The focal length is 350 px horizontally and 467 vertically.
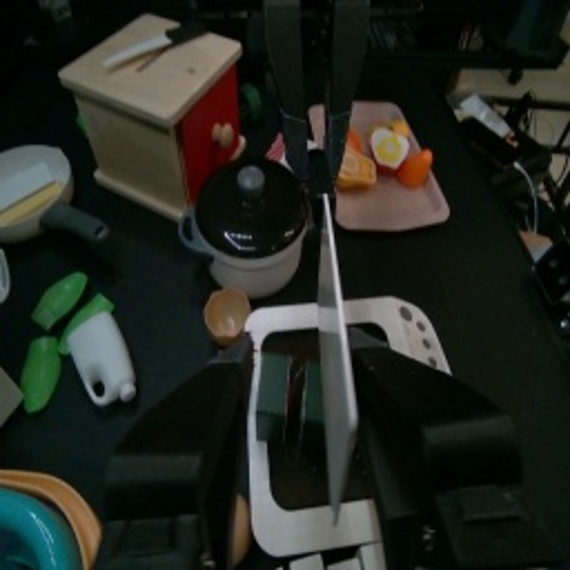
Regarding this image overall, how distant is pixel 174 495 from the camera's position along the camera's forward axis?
70 millimetres

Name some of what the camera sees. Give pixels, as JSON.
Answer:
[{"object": "blade", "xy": [330, 359]}, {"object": "tray", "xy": [390, 337]}]

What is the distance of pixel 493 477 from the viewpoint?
7.2cm

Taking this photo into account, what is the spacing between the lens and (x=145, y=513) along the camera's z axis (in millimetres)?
70

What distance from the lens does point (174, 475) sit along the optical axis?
7.0cm

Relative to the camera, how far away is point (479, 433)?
0.07 meters

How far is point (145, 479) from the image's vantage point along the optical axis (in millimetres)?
70
